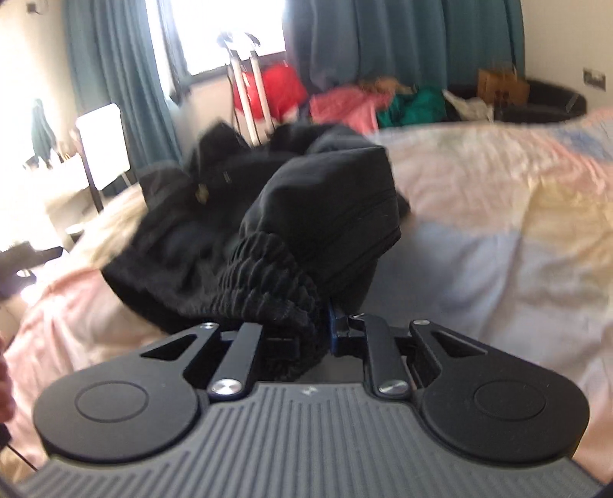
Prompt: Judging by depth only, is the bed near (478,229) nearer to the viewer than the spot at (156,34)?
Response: Yes

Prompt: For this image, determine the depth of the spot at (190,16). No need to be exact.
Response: 129 cm

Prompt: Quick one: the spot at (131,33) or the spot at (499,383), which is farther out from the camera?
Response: The spot at (131,33)

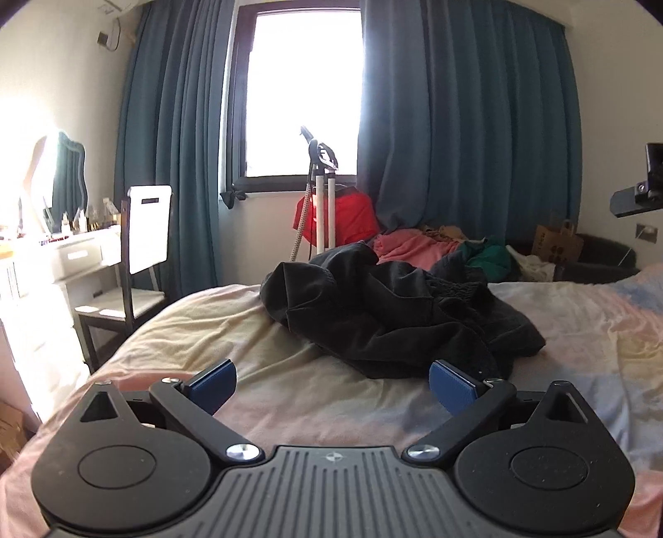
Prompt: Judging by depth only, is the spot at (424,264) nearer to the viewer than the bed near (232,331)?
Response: No

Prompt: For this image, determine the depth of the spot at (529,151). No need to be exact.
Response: 156 cm

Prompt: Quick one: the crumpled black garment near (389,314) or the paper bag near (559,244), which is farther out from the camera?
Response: The paper bag

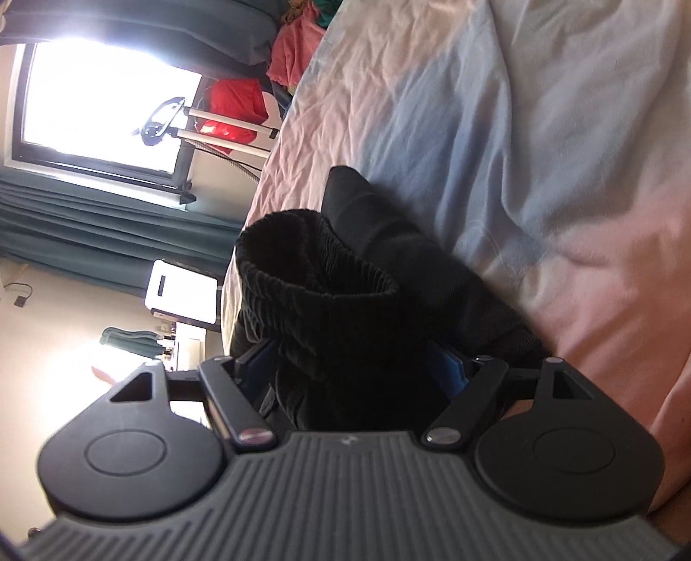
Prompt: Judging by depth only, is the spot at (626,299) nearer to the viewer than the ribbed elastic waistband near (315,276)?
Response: Yes

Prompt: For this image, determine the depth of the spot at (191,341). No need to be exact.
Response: 147 cm

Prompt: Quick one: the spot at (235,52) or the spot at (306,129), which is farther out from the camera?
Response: The spot at (235,52)

